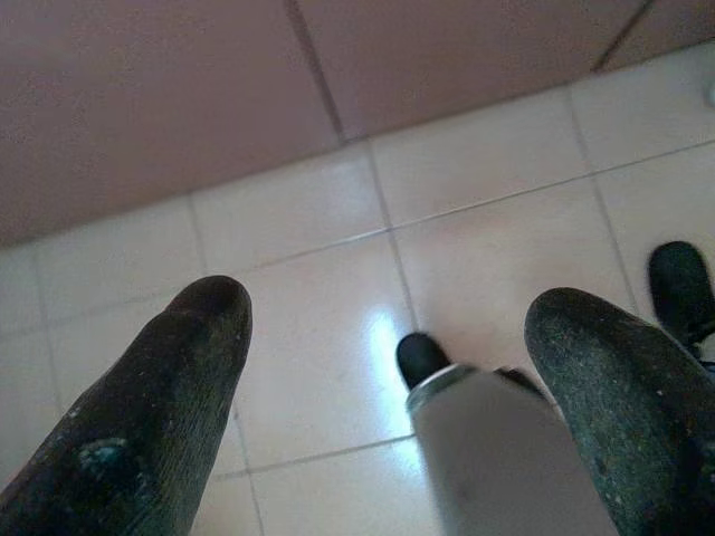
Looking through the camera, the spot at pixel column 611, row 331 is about 7.6 cm away.
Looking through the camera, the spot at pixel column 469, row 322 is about 65.5 cm away.
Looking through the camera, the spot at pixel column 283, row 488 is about 65.8 cm away.
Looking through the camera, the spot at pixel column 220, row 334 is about 8.3 cm away.
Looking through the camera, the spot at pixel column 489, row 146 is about 65.4 cm away.
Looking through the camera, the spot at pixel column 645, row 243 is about 61.9 cm away.
